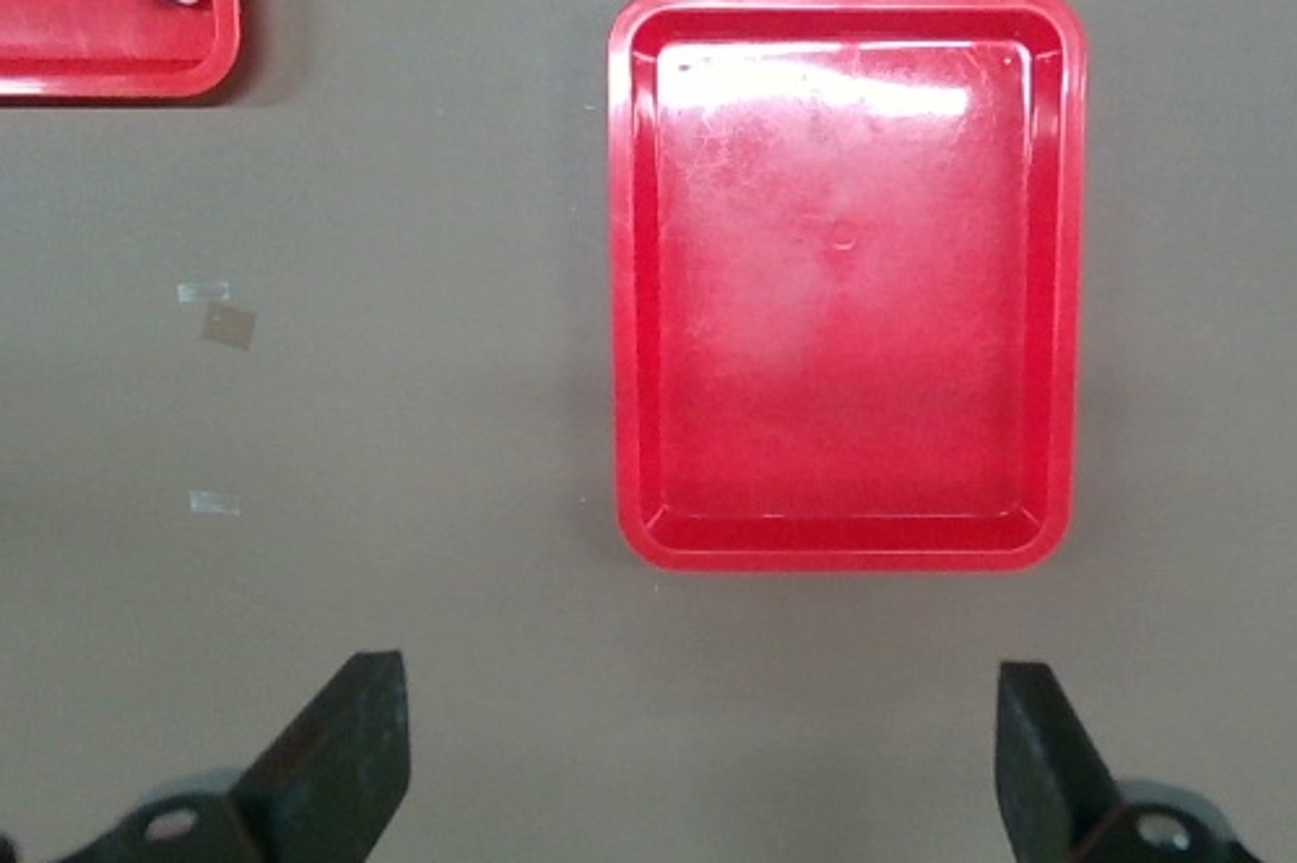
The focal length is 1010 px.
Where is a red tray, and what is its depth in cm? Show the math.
Location: (851, 162)
Endpoints: (614, 278), (1077, 278)
Size in the image = 1077 - 614 = 463 px
Real size: about 26.2 cm
Distance from the camera = focal length * real size / size in the image = 1010 * 26.2 / 463 = 57.2 cm
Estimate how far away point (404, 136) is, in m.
0.588
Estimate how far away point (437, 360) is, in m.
0.605
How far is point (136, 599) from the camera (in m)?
0.624
